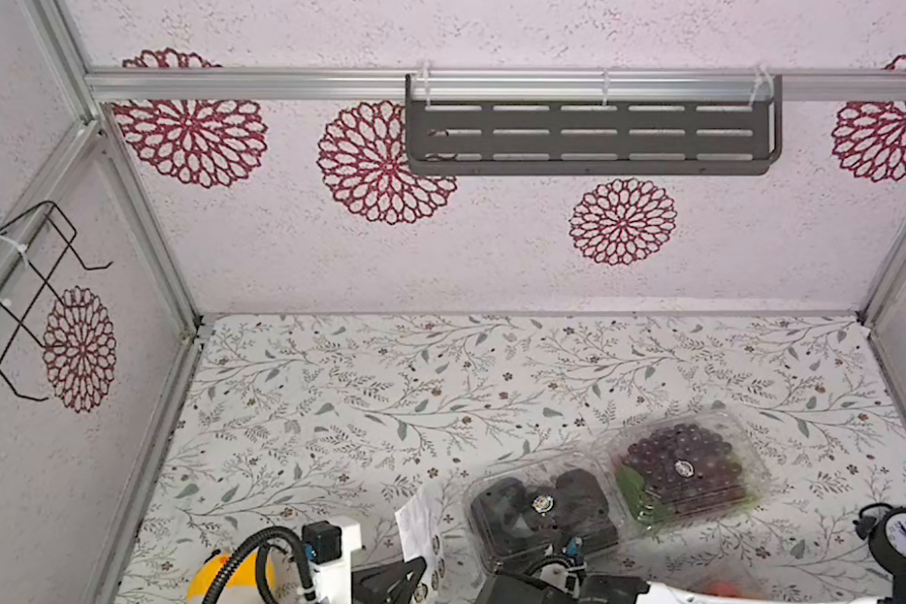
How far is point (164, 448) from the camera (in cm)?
109.1
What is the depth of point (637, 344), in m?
1.203
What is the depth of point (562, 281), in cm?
124.0
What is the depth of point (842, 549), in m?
0.966
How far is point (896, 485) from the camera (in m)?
1.034
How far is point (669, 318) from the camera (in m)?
1.241
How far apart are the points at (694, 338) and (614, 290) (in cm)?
15.9
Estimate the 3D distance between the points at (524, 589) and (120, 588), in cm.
60.5
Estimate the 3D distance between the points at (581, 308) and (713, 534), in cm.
47.8
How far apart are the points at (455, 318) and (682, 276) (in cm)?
39.5
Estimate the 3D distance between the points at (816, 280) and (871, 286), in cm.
9.5
